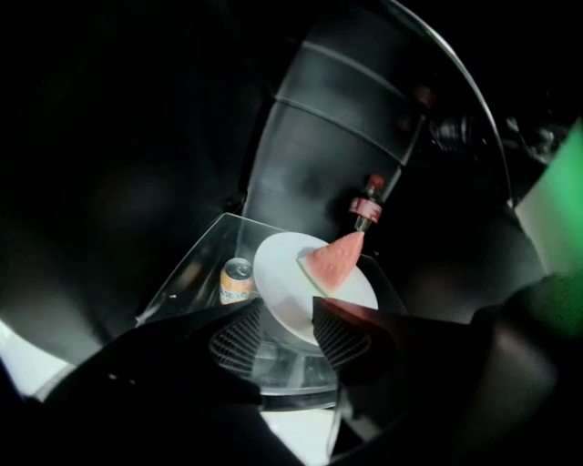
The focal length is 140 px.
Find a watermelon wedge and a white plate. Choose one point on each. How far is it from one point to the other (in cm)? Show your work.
Watermelon wedge: at (326, 266), depth ≈ 14.1 cm
White plate: at (284, 287), depth ≈ 13.0 cm
Difference in the image plane ≈ 4.7 cm
Depth difference = 14.1 − 13.0 = 1.1 cm
Total distance = √(difference in the image plane² + depth difference²) = √(4.7² + 1.1²) = 4.8 cm
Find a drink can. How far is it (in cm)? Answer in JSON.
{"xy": [238, 270], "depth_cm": 24.4}
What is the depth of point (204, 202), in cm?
13.2
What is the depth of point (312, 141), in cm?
21.8
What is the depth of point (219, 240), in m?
0.204
